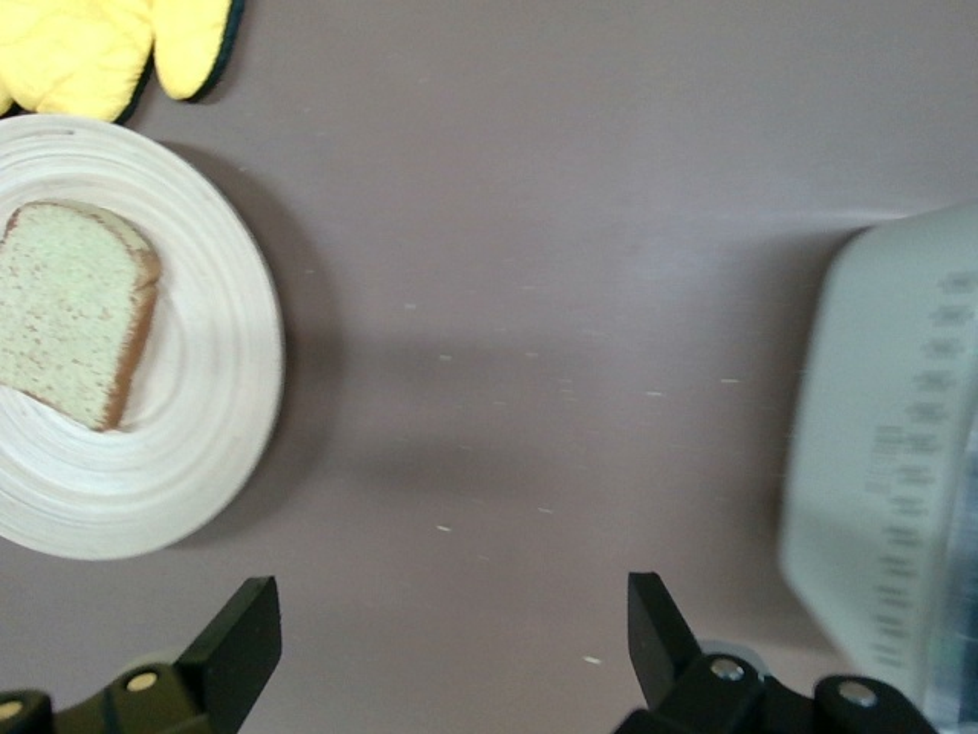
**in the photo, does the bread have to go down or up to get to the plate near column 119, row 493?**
down

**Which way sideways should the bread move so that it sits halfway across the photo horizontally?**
right

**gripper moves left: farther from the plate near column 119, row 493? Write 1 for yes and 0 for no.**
0

